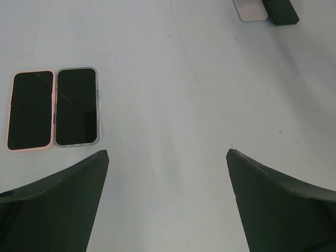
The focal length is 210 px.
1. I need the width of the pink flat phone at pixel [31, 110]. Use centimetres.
roughly 7.0cm
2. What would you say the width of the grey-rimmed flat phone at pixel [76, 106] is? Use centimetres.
About 7.1cm, judging by the image.
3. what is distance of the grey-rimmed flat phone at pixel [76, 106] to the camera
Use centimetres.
That's 36.6cm.
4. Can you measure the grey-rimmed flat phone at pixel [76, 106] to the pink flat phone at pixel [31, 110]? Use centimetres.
Around 7.7cm.
